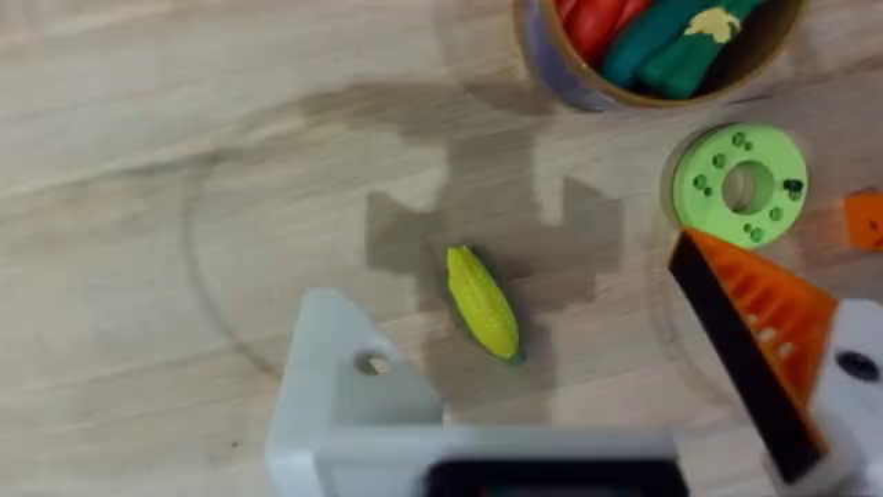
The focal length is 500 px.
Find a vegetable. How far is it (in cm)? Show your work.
Location: (484, 300)
Opposite edges: (461, 316), (504, 293)
Span in the image = √((504 - 461)² + (316 - 293)²) = 49 px
Real span ≈ 3.4 cm
Distance = focal length × real span / span in the image = 500 × 3.4 / 49 = 34.7 cm
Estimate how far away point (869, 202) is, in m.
0.367
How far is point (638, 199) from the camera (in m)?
0.375
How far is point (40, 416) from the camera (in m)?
0.359
